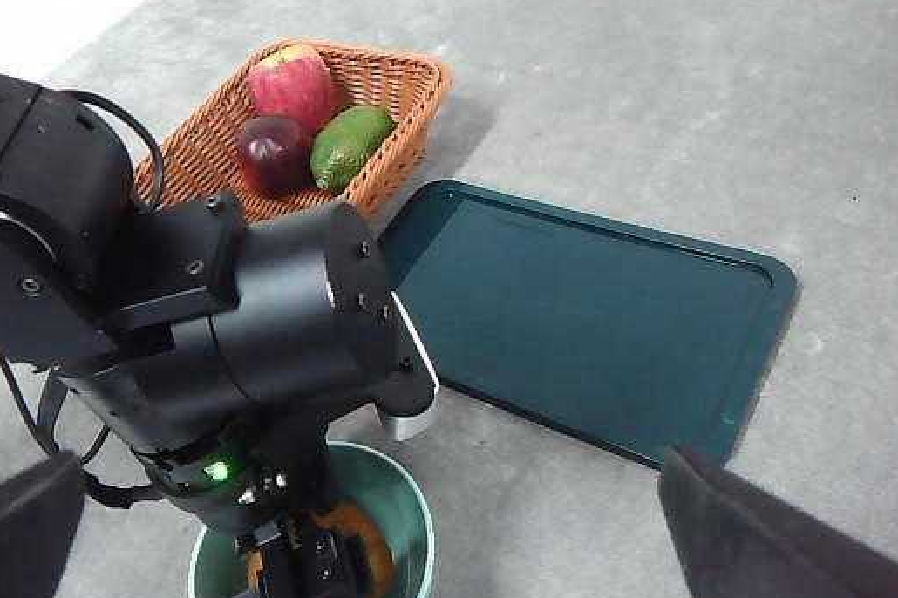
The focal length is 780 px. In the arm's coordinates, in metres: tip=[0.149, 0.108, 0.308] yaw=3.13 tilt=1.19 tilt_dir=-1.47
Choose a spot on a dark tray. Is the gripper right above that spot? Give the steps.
Dark tray: at (626, 337)
Spot straight below the gripper: below the image
Error right in the image ≈ 0.084 m
Error up in the image ≈ 0.253 m
Image right, in the arm's axes = (cos(yaw), sin(yaw)) = (cos(3.13), sin(3.13)) = (-1.000, 0.012)
Image up, in the arm's axes = (-sin(yaw), cos(yaw)) = (-0.012, -1.000)
Move = error right × image right + error up × image up = 0.084 × (-1.000, 0.012) + 0.253 × (-0.012, -1.000) = (-0.087, -0.252) m
New position = tip + move = (0.149, 0.108) + (-0.087, -0.252) = (0.062, -0.144) m
Distance to move = √((-0.087)² + (-0.252)²) = 0.267 m
Lined up (within 0.02 m)? 0.267 ≥ 0.02, so no
